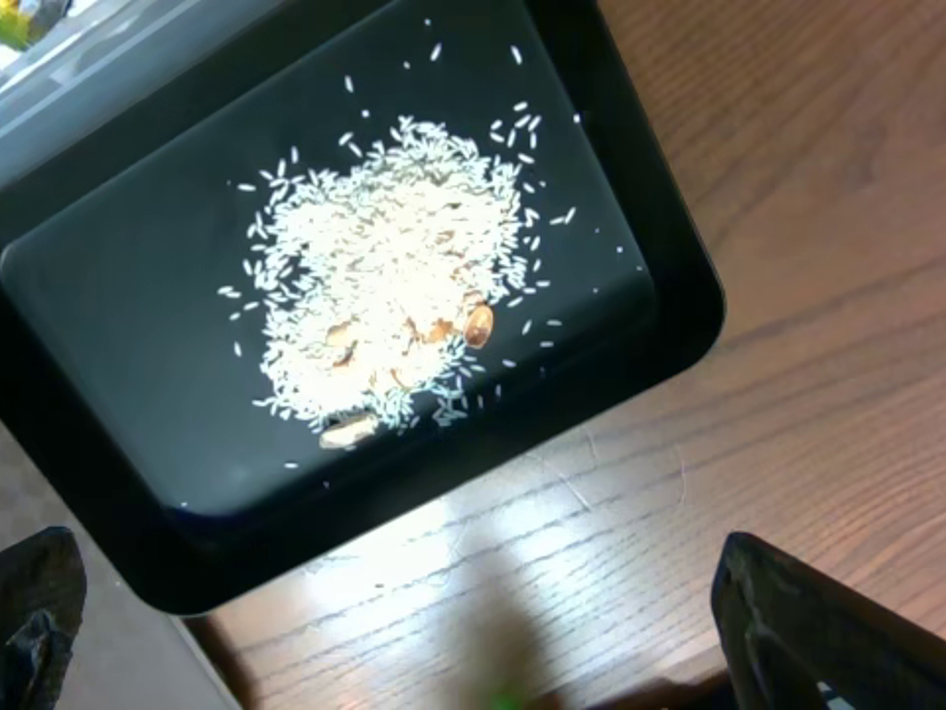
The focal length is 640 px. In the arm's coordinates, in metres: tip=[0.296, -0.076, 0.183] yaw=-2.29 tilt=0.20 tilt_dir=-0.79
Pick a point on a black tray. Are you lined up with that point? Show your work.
Black tray: pixel (69, 279)
Going straight down, the gripper lands at: (387, 335)
Gap right in the picture ≈ -0.137 m
Gap up in the picture ≈ 0.025 m
Picture right, in the arm's axes = (cos(yaw), sin(yaw)) = (cos(-2.29), sin(-2.29)) = (-0.659, -0.752)
Picture up, in the arm's axes = (-sin(yaw), cos(yaw)) = (0.752, -0.659)
Move = gap right × picture right + gap up × picture up = -0.137 × (-0.659, -0.752) + 0.025 × (0.752, -0.659) = (0.109, 0.087) m
New position = tip + move = (0.296, -0.076) + (0.109, 0.087) = (0.405, 0.011) m
Length of the move = √(0.109² + 0.087²) = 0.139 m
Lined up (within 0.02 m)? 0.139 ≥ 0.02, so no
